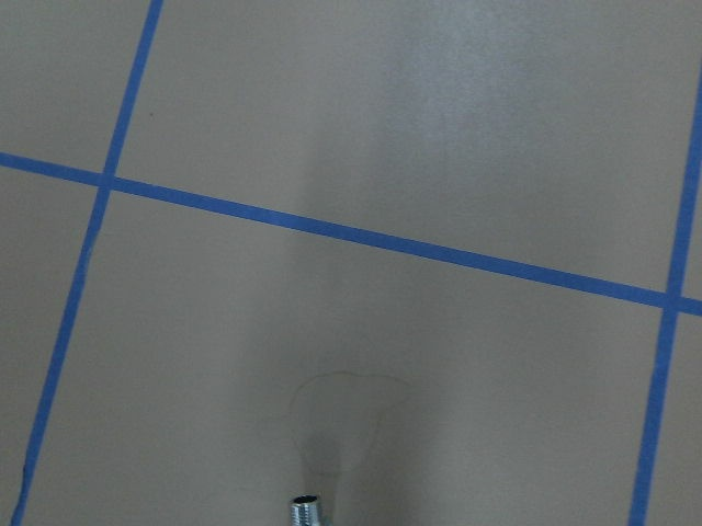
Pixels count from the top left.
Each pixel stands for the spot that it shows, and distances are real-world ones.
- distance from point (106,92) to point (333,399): 28.5 cm
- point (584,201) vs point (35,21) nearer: point (584,201)
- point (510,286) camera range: 34.2 cm
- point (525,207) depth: 34.6 cm
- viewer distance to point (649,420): 32.4 cm
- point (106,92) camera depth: 38.4 cm
